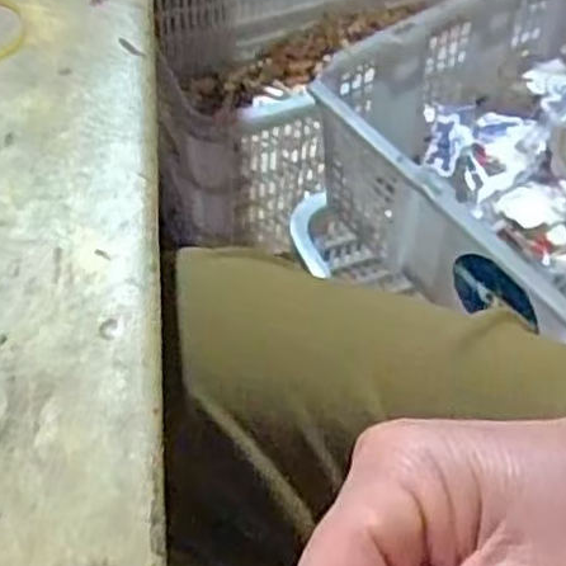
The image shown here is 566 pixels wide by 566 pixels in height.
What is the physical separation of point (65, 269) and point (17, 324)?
0.086ft

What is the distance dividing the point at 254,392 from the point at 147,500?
0.118 meters

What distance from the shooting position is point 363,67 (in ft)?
2.450

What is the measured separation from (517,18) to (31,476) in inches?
28.99

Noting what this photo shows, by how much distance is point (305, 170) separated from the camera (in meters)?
1.091

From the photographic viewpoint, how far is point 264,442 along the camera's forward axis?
0.377m

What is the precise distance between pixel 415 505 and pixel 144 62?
228 millimetres

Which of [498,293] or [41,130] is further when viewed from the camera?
[498,293]

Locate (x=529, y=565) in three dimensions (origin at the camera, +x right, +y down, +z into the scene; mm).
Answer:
(59, 67, 213)

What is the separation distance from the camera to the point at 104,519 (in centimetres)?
25.9

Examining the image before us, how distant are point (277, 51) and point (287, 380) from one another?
3.259ft

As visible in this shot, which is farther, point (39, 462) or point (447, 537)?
point (39, 462)

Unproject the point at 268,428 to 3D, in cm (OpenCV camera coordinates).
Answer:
(-0.7, 6.3, 37.7)

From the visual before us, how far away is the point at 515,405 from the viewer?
0.393 meters

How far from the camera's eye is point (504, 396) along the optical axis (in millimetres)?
396

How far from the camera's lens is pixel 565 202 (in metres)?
0.782

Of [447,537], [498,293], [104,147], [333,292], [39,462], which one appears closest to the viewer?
[447,537]

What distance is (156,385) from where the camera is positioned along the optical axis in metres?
0.286

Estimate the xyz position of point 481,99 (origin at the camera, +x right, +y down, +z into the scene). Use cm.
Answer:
(19.9, -18.4, 86.2)

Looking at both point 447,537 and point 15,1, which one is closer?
point 447,537

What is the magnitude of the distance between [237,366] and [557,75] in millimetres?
610

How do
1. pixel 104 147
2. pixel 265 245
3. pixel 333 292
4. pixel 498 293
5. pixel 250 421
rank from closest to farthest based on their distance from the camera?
pixel 104 147 → pixel 250 421 → pixel 333 292 → pixel 498 293 → pixel 265 245

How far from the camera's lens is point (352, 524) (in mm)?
216
